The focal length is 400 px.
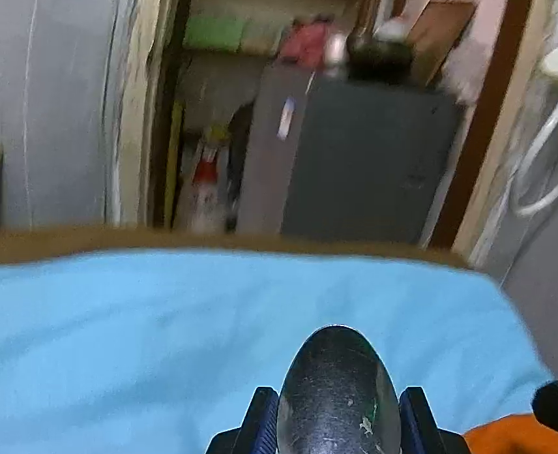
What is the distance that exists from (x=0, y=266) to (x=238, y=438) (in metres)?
0.23

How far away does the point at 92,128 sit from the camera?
1.886 ft

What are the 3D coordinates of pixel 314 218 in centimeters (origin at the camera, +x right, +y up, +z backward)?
(10.0, 2.3, -113.5)

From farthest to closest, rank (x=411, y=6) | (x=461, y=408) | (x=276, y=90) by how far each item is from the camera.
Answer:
(x=411, y=6), (x=276, y=90), (x=461, y=408)

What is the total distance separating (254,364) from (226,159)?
59.90 inches

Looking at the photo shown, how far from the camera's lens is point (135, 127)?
0.60 meters

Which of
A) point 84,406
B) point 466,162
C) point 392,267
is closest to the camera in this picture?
point 84,406

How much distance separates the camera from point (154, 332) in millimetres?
202

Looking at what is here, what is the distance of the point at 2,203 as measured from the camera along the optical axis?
1.886 ft

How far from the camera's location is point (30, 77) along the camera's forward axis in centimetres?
50.8

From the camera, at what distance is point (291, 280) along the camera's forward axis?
25.8 cm

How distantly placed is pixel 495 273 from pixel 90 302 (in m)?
0.90

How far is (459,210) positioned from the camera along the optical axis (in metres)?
0.86

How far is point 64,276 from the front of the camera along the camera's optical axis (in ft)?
0.73

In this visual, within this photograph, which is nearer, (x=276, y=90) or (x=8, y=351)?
(x=8, y=351)

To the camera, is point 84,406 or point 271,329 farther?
point 271,329

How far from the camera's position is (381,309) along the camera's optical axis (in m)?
0.26

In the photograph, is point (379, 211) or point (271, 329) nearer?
point (271, 329)

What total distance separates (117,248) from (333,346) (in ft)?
0.62

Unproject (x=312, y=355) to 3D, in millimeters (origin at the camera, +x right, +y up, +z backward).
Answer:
(10, -41, -123)

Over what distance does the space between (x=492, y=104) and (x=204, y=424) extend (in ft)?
2.83

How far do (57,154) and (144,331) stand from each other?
1.657ft

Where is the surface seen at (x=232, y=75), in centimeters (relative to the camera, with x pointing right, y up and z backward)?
(-23.0, 70.9, -176.6)
